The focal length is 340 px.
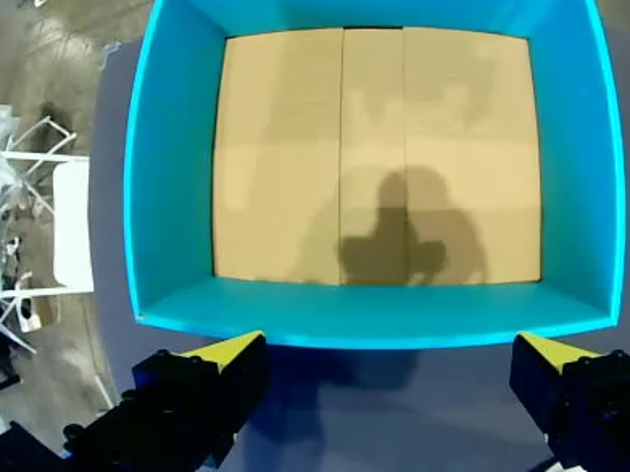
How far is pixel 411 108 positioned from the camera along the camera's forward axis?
1.041 ft

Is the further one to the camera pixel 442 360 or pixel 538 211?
pixel 442 360

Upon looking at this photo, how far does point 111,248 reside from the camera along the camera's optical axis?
0.419 m

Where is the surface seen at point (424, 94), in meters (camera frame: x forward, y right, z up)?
(0.313, 0.108, 0.145)

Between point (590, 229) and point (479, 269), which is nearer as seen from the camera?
point (590, 229)

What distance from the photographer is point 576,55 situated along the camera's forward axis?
0.189 meters

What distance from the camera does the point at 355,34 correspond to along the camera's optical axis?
0.324m

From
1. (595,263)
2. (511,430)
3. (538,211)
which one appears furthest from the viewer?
(511,430)

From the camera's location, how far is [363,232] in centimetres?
33.7

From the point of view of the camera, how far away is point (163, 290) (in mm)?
284

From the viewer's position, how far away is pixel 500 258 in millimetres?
308

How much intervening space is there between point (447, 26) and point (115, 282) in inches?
20.84

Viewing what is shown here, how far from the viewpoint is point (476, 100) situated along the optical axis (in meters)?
0.301

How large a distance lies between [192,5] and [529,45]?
0.369 m

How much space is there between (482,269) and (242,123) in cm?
30.0

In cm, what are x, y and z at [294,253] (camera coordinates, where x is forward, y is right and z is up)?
(35.5, -2.2, -1.8)

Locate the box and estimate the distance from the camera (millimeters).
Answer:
[379, 313], 253 millimeters

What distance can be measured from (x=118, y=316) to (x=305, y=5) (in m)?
0.460
